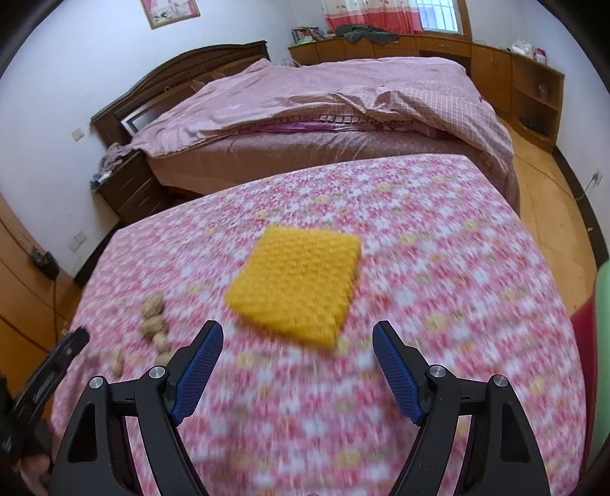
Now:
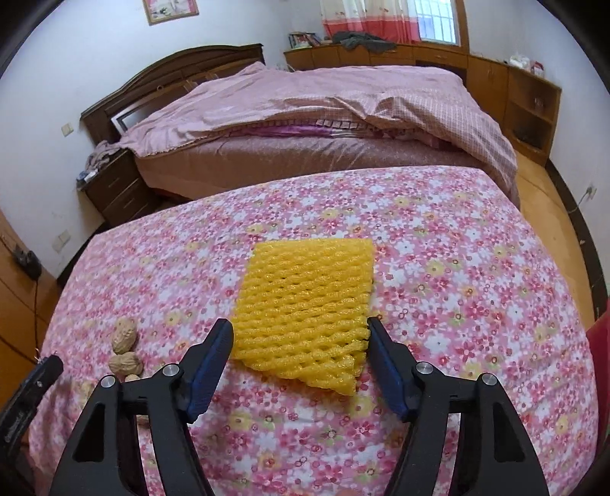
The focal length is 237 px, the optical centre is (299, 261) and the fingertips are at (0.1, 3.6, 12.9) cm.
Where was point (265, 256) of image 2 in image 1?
[268, 237]
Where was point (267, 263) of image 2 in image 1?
[269, 243]
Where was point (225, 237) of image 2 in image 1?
[236, 223]
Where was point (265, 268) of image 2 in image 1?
[268, 246]
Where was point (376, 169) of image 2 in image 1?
[365, 161]
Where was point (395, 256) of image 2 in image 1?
[372, 230]
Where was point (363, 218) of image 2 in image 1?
[348, 202]
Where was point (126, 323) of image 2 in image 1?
[154, 295]
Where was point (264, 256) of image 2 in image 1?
[267, 236]
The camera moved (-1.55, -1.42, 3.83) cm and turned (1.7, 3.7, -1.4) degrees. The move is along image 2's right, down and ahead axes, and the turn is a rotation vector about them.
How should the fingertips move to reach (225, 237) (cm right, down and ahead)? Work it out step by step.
Same point in image 1: (236, 223)
Lens distortion: small
With the camera's turn undone = (236, 223) rotated by (-1.7, -3.7, 1.4) degrees = (221, 228)
Disparity in y = 228 - 237 = -9 px, too small to triangulate
Depth by eye ≈ 18.9 cm
Right of the camera ≈ -6.2 cm
Down from the camera ≈ -1.9 cm
Offset = (right, down, depth) - fingertips = (-6.2, -1.9, 18.9) - (0.1, 3.6, 12.9) = (-6.3, -5.5, 6.0) cm
Between the fingers? no
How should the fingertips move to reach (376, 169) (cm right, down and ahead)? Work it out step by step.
Same point in image 1: (365, 161)
Lens distortion: small
With the camera's turn undone = (365, 161) rotated by (-1.7, -3.7, 1.4) degrees = (350, 172)
Disparity in x = 350 - 376 = -26 px
Pixels from centre = 350 - 299 = 51 px
Depth = (focal length · move right - pixels from centre · move ahead) / disparity = (237 · (-1.55) - 51 · 3.83) / (-26) = (-367.35 - 195.33) / (-26) = -562.68 / (-26) = 21.6 cm
Right of the camera ≈ 7.7 cm
Down from the camera ≈ -9.1 cm
Offset = (right, down, depth) - fingertips = (7.7, -9.1, 21.6) - (0.1, 3.6, 12.9) = (7.6, -12.7, 8.7) cm
Between the fingers? no
